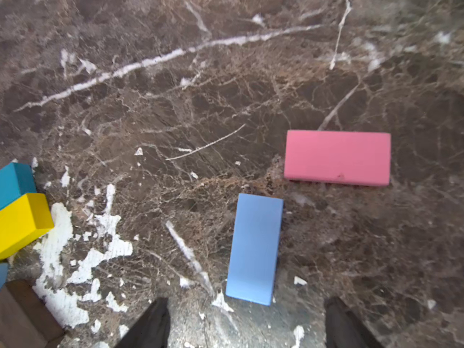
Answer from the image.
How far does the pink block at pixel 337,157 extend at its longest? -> roughly 6.1 cm
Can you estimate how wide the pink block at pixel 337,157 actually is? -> roughly 3.0 cm
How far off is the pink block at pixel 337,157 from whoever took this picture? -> roughly 14.7 cm
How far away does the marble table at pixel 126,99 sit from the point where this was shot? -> roughly 20.2 cm
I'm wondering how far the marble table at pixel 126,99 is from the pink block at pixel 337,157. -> roughly 17.2 cm
